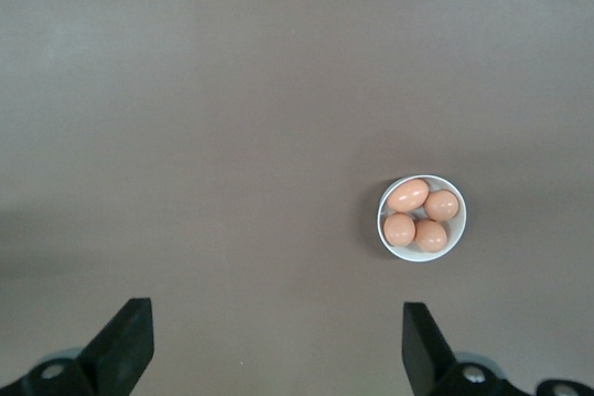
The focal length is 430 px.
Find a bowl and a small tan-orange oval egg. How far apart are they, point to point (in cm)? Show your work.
Bowl: at (454, 227), depth ≈ 57.4 cm
Small tan-orange oval egg: at (410, 194), depth ≈ 55.8 cm
Difference in the image plane ≈ 7.9 cm
Depth difference = 57.4 − 55.8 = 1.6 cm
Straight-line distance = √(difference in the image plane² + depth difference²) = √(7.9² + 1.6²) = 8.1 cm
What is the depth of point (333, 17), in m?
0.546
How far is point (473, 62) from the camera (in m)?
0.566
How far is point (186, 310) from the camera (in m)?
0.612
